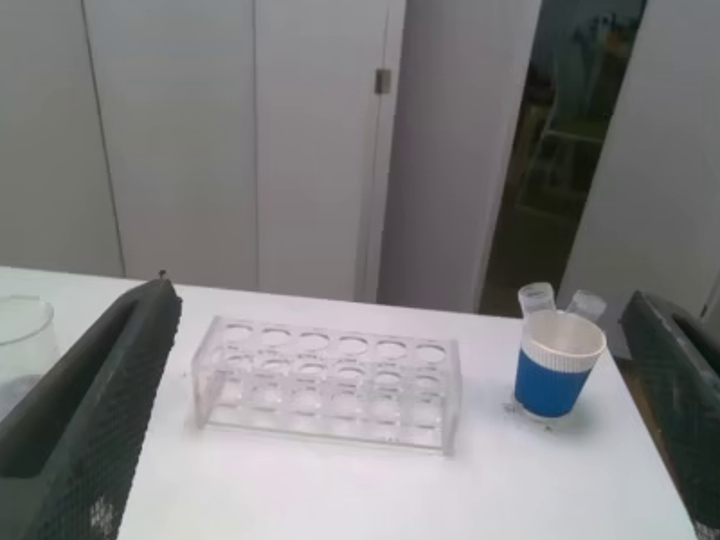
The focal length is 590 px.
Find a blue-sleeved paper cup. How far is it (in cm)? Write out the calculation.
Location: (562, 342)
Edges: (552, 416), (568, 313)
Size in pixels = √((568 - 552)² + (416 - 313)²) = 104 px
Physical size ≈ 10.2 cm
Depth = focal length · physical size / size in pixels = 590 · 10.2 / 104 = 57.9 cm
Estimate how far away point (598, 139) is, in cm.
275.8
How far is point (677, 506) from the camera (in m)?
0.501
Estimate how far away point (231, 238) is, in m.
1.572
